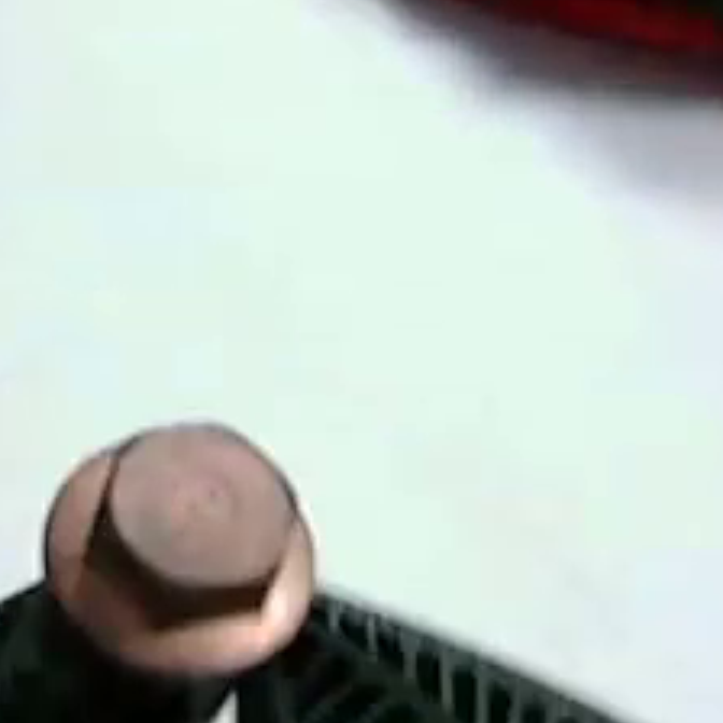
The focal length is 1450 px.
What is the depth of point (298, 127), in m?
0.384
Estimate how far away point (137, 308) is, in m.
0.328
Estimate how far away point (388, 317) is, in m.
0.332
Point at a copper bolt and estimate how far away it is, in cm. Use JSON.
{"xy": [175, 540], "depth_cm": 11.8}
